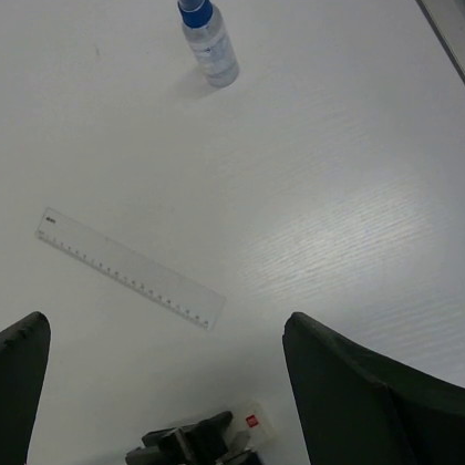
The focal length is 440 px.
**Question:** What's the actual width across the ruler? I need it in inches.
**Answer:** roughly 1.3 in

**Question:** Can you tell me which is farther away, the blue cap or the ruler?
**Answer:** the ruler

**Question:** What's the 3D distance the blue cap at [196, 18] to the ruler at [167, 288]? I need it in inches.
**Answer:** roughly 8.7 in

